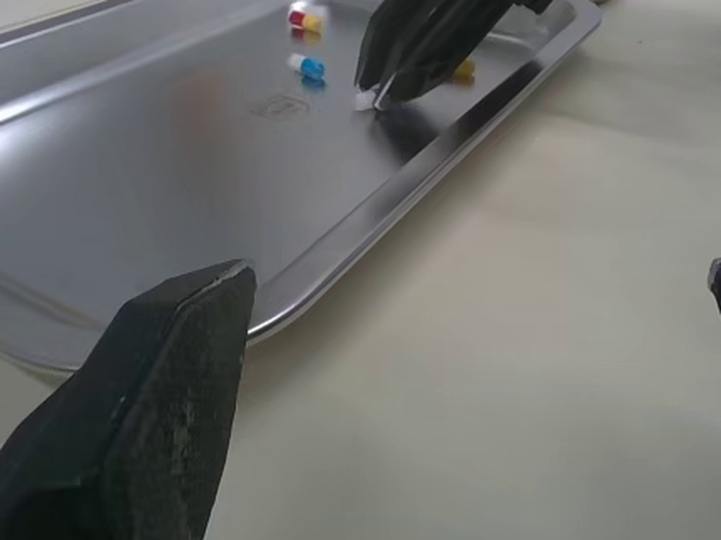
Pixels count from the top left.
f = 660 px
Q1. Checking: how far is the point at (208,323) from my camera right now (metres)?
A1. Maybe 0.084 metres.

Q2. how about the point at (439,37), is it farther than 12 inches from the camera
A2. no

